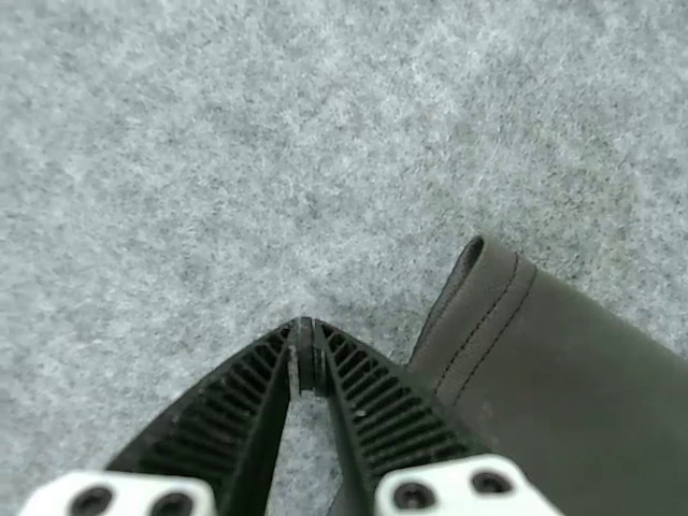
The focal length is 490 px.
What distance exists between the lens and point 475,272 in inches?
5.14

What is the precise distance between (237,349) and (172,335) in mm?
18

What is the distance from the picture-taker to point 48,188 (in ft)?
0.43

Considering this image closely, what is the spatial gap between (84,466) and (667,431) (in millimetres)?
165

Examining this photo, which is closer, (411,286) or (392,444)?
(392,444)

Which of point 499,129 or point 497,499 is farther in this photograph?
point 499,129

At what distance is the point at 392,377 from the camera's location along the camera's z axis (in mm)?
101

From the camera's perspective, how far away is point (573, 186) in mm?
151

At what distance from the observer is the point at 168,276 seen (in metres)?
0.14

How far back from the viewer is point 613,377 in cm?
13.7

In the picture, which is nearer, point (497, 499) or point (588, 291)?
point (497, 499)

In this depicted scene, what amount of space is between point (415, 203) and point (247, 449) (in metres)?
0.09

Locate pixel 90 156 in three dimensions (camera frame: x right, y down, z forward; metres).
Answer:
(-0.064, -0.026, 0.131)

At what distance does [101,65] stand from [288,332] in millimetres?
86

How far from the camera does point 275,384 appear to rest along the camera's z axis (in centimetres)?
10.5

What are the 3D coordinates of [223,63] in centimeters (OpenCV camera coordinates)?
(-3.0, -5.2, 13.5)

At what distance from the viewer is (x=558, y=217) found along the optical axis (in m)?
0.15

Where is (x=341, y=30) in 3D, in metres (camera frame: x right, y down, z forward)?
(0.003, -0.063, 0.140)

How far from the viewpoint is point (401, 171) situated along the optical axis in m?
0.14

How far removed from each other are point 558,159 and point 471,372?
70 mm

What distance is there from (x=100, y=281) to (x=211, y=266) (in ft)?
0.10
